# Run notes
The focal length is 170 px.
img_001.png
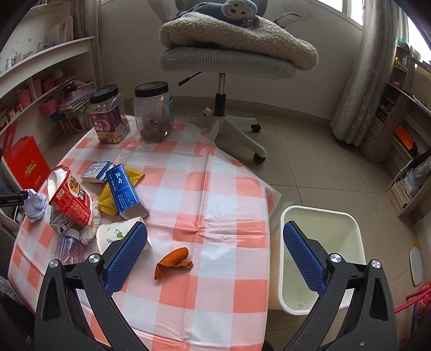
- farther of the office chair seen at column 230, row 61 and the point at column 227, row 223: the office chair seen at column 230, row 61
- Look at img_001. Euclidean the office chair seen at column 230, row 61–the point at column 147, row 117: 28.3 centimeters
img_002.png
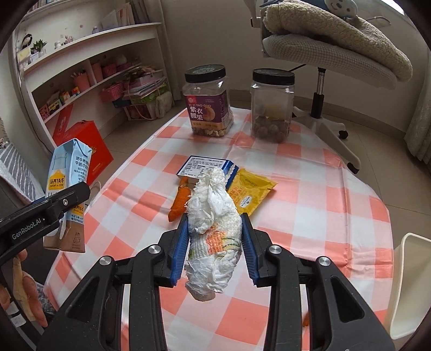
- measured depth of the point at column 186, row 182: 30.0 centimeters
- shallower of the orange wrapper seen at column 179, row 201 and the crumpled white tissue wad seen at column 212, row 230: the crumpled white tissue wad
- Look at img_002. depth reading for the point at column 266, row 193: 26.2 centimeters
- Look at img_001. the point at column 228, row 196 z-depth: 34.1 centimeters
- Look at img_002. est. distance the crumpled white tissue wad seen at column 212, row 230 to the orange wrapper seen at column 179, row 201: 16.9 centimeters
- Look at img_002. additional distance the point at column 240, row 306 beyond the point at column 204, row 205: 5.3 centimeters
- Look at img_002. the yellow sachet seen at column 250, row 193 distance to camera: 27.5 centimeters
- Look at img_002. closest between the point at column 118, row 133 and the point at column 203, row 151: the point at column 203, row 151
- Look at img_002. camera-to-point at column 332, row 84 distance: 83.0 centimeters
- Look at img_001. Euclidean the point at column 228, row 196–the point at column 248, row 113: 107.8 centimeters
